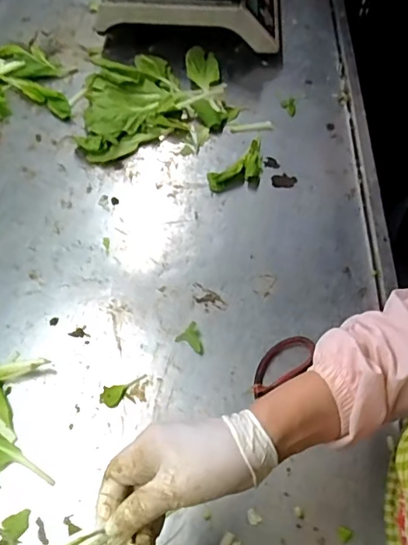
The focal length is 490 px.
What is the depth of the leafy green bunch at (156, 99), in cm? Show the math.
Edges: (83, 110), (236, 111)
Actual size: about 24.7 cm
Size in pixels = sqrt((236 - 83)^2 + (111 - 110)^2) = 153 px
Distance from the camera = focal length * actual size / size in pixels = 490 * 24.7 / 153 = 79.1 cm
